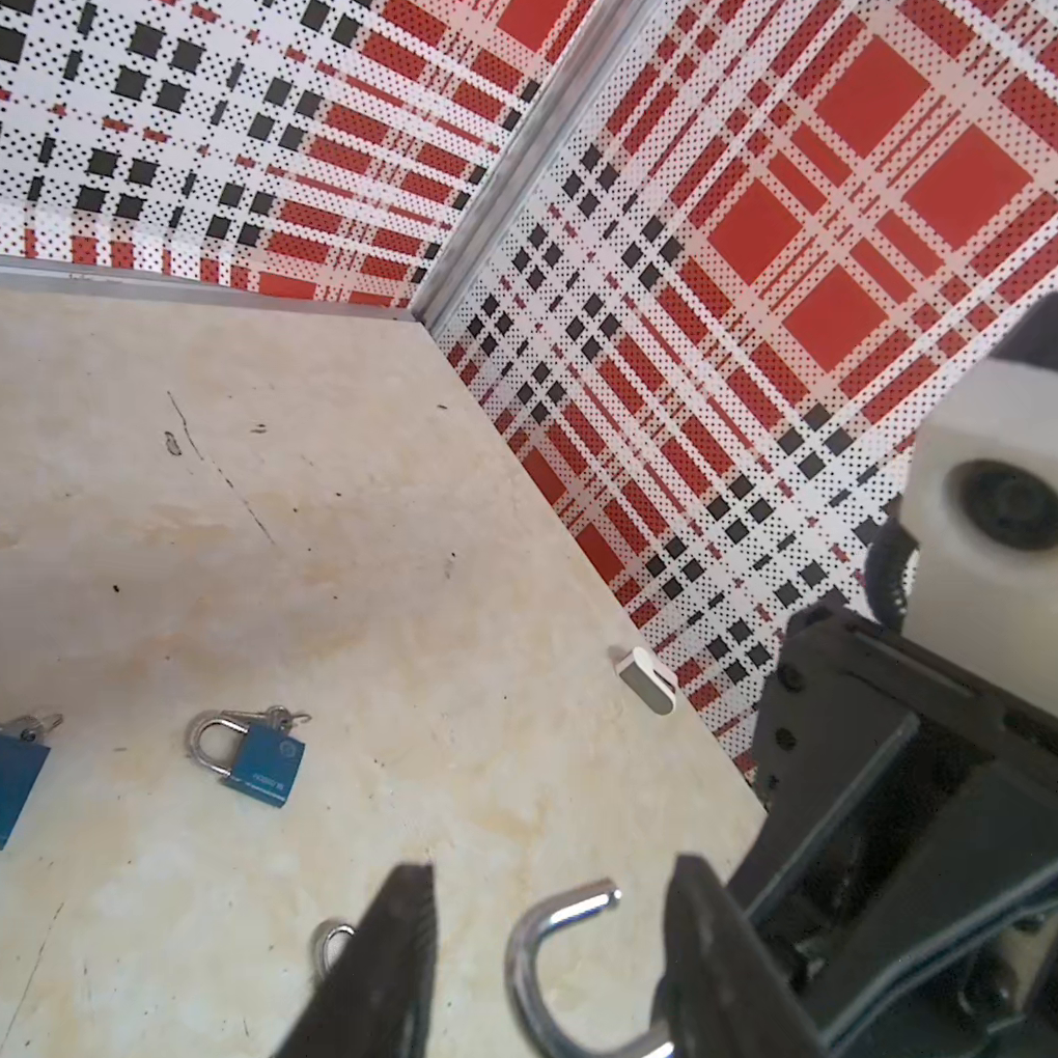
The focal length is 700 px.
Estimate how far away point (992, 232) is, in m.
0.59
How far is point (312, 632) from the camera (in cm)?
49.2
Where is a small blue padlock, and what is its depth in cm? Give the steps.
Position in the image: (260, 775)
Edge pixels: (191, 724), (299, 763)
Apparent size = √((299 − 191)² + (763 − 724)²) = 115 px
Physical size ≈ 6.4 cm
Distance = focal length × physical size / apparent size = 700 × 6.4 / 115 = 39.0 cm
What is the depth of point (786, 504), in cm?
71.7
